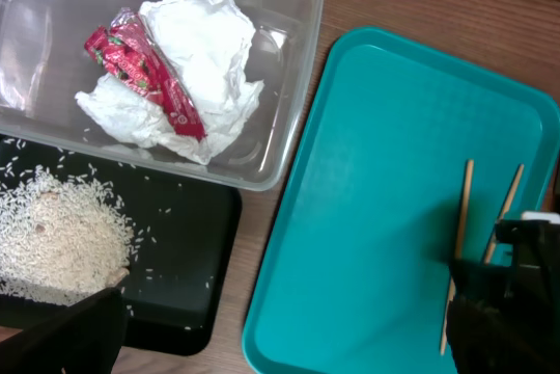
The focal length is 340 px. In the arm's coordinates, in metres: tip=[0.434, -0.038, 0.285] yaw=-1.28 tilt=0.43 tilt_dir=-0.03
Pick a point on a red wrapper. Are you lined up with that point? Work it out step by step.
Red wrapper: at (119, 48)
Spot straight below the gripper: (250, 204)
Gap right in the image ≈ -0.125 m
Gap up in the image ≈ 0.152 m
Image right, in the arm's axes = (cos(yaw), sin(yaw)) = (cos(-1.28), sin(-1.28)) = (0.287, -0.958)
Image up, in the arm's axes = (-sin(yaw), cos(yaw)) = (0.958, 0.287)
Move = gap right × image right + gap up × image up = -0.125 × (0.287, -0.958) + 0.152 × (0.958, 0.287) = (0.110, 0.163) m
New position = tip + move = (0.434, -0.038) + (0.110, 0.163) = (0.544, 0.125) m
Length of the move = √(0.110² + 0.163²) = 0.197 m
Lined up (within 0.02 m)? 0.197 ≥ 0.02, so no
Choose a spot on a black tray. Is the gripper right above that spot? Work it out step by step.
Black tray: at (175, 304)
Spot straight below the gripper: (250, 204)
Gap right in the image ≈ -0.083 m
Gap up in the image ≈ -0.112 m
Image right, in the arm's axes = (cos(yaw), sin(yaw)) = (cos(-1.28), sin(-1.28)) = (0.287, -0.958)
Image up, in the arm's axes = (-sin(yaw), cos(yaw)) = (0.958, 0.287)
Move = gap right × image right + gap up × image up = -0.083 × (0.287, -0.958) + (-0.112) × (0.958, 0.287) = (-0.131, 0.047) m
New position = tip + move = (0.434, -0.038) + (-0.131, 0.047) = (0.303, 0.009) m
Length of the move = √((-0.131)² + 0.047²) = 0.139 m
Lined up (within 0.02 m)? 0.139 ≥ 0.02, so no
